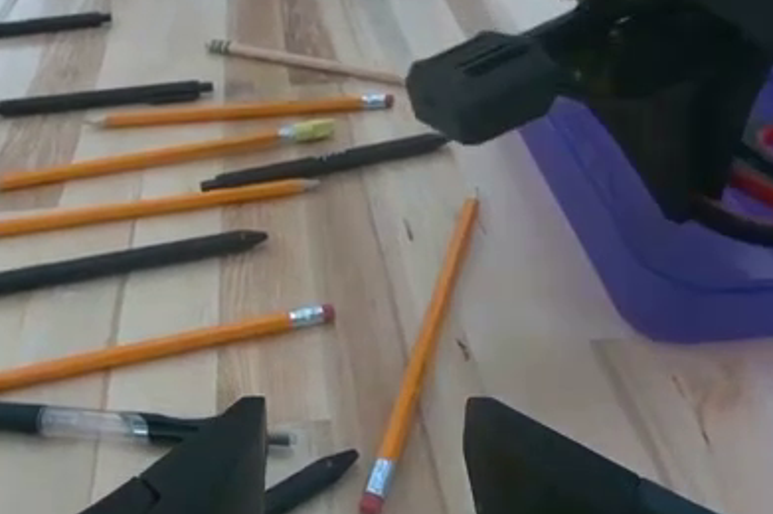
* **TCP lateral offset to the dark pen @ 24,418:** 11.5 centimetres to the left
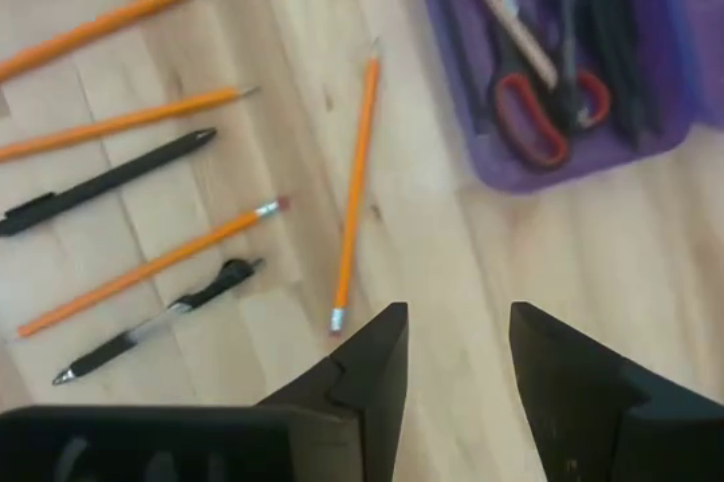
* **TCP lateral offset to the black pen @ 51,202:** 22.7 centimetres to the left
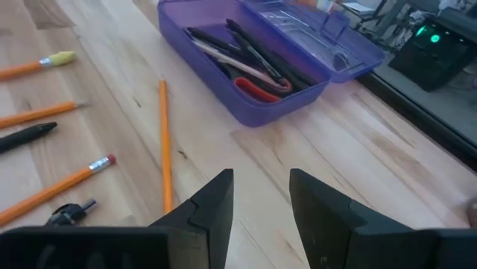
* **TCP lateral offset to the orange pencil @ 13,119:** 19.8 centimetres to the left
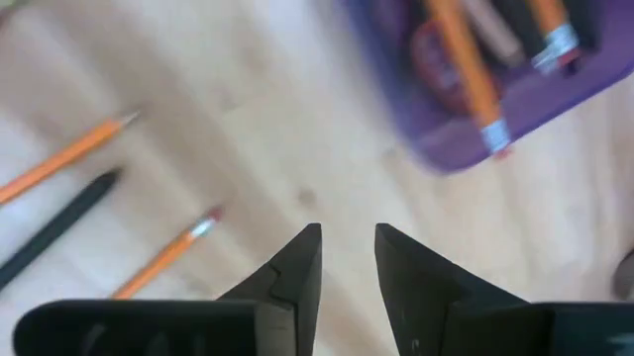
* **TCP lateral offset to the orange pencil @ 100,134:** 12.5 centimetres to the left
